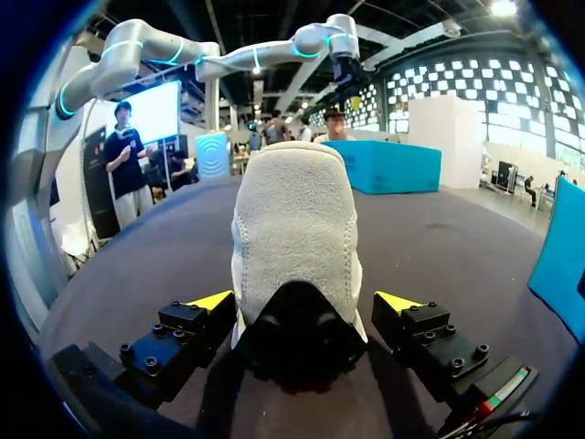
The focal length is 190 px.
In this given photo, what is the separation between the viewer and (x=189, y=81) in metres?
3.74

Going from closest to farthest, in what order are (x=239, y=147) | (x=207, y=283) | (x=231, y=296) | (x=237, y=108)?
(x=231, y=296)
(x=207, y=283)
(x=239, y=147)
(x=237, y=108)

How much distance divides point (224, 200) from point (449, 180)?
5.29 meters

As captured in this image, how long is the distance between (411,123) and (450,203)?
570.7 centimetres

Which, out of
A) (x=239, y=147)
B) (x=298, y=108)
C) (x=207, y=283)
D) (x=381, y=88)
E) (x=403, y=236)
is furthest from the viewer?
(x=298, y=108)

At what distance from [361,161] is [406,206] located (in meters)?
0.17

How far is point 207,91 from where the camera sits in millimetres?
4170

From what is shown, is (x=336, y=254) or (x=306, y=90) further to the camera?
(x=306, y=90)

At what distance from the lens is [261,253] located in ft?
0.22

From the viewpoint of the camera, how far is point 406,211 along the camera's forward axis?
1.147ft

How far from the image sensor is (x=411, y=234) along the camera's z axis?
0.26 m

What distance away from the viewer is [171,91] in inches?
49.14

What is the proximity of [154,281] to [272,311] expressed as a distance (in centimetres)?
19.8

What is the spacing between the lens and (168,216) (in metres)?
0.38

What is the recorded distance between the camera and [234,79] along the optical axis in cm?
487.1

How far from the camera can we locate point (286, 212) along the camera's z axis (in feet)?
0.21

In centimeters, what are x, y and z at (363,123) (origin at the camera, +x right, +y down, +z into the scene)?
(223.8, -390.9, 643.9)

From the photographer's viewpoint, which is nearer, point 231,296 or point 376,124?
point 231,296

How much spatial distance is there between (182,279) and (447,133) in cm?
543.9

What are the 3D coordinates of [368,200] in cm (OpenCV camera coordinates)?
(14.5, -5.4, 42.0)

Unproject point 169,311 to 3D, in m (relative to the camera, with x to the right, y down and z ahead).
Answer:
(-0.065, 0.042, 0.069)

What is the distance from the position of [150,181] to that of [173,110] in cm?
183.4

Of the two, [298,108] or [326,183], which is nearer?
[326,183]
